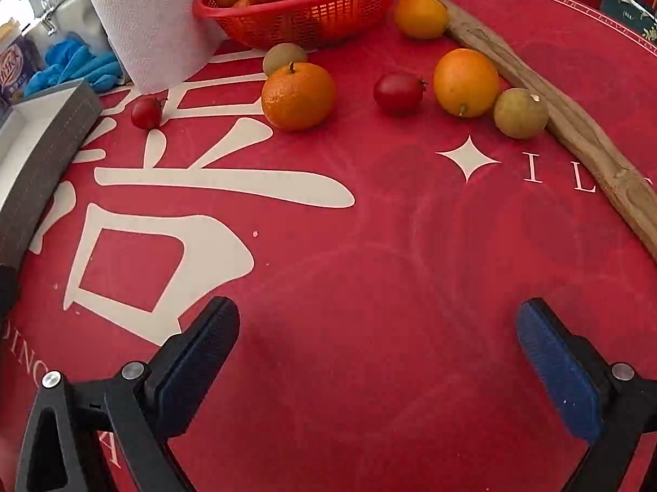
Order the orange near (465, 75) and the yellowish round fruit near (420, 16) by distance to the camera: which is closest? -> The nearer one is the orange.
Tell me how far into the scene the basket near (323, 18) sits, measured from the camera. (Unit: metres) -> Estimated at 0.180 m.
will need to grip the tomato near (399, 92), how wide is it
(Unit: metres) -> Somewhere near 0.024 m.
